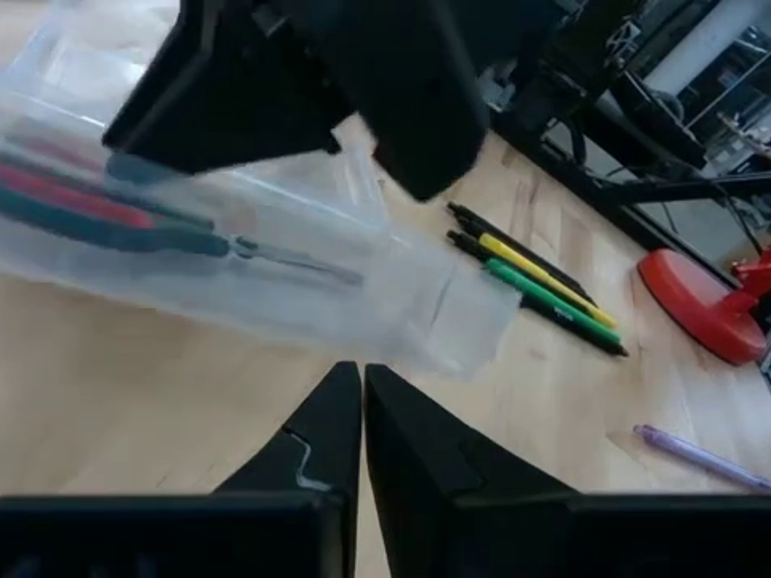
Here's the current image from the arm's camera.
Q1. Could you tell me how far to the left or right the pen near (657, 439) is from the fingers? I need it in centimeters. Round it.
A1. Right by 18 cm.

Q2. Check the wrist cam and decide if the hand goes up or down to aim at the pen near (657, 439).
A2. Down.

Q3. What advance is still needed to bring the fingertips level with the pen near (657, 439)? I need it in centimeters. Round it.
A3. 14 cm.

